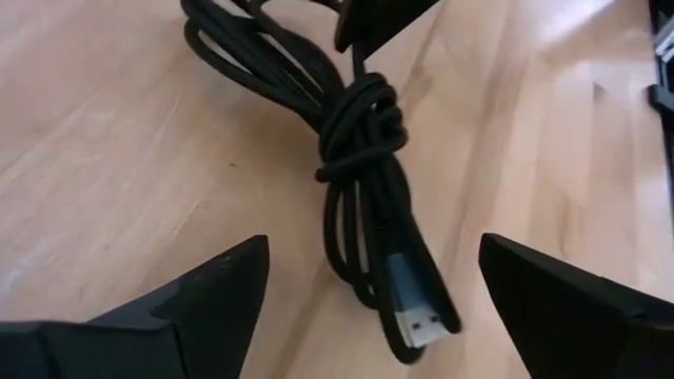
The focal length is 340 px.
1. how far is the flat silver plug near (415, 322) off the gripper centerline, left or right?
The left/right gap between the gripper fingers and the flat silver plug near (415, 322) measures 0.014 meters right.
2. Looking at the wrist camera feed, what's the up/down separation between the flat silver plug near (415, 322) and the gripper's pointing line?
Viewed through the wrist-mounted camera, the flat silver plug near (415, 322) is displaced vertically from the gripper's boresight by 0.022 meters down.
